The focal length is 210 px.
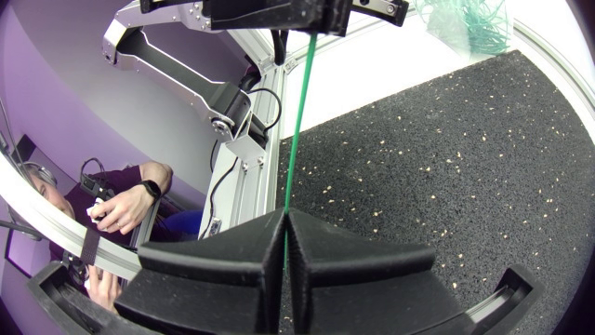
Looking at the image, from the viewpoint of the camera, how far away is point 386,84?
1.224 ft

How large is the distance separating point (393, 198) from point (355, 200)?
0.173 ft

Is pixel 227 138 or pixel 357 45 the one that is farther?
pixel 357 45

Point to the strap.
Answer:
(297,121)

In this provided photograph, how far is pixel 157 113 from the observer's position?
4.197ft

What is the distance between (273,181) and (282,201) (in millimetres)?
44

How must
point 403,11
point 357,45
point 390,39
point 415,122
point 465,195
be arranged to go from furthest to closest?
1. point 357,45
2. point 390,39
3. point 415,122
4. point 465,195
5. point 403,11

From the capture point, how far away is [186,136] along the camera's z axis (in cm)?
146.2

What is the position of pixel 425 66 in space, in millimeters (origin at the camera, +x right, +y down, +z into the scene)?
(278, -185, 337)

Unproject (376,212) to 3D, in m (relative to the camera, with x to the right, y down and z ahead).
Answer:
(0.111, 0.070, 0.244)

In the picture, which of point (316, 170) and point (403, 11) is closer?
point (403, 11)

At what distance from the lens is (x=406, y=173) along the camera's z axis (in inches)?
9.73

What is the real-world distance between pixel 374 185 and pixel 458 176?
0.387 feet

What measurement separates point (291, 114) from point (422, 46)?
368mm

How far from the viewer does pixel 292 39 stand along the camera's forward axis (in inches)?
24.62

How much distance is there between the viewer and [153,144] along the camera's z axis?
1.20m

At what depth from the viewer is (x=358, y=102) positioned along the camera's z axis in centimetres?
38.7

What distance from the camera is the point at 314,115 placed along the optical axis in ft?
1.44
